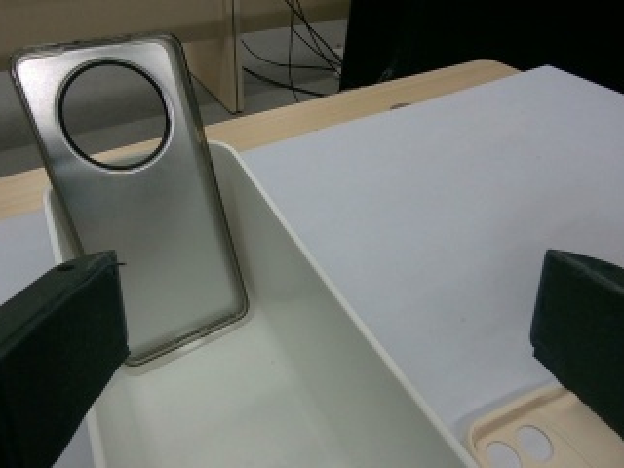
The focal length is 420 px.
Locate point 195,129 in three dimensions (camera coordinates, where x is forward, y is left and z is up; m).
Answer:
(0.224, 0.063, 0.056)

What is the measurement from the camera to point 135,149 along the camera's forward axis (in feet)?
1.417

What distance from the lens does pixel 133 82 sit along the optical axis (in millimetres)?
2025

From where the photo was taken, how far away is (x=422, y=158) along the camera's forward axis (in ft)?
1.356

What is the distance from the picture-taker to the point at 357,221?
13.27 inches

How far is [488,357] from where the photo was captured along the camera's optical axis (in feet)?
0.831

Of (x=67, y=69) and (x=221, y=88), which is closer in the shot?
(x=67, y=69)

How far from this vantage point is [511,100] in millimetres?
524

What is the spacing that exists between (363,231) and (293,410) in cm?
15.3

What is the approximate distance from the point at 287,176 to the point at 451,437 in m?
0.283

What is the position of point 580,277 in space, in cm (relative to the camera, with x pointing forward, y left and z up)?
(8.2, -5.1, -0.8)

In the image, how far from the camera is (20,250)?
0.288 m

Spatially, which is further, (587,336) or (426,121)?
(426,121)

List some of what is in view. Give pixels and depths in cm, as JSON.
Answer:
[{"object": "grey case", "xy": [139, 225], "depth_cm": 21.7}]

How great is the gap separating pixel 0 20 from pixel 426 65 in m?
1.362

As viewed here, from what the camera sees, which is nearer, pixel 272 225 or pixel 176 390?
pixel 272 225

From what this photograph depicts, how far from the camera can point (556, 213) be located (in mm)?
363

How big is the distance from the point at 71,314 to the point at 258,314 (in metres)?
0.190
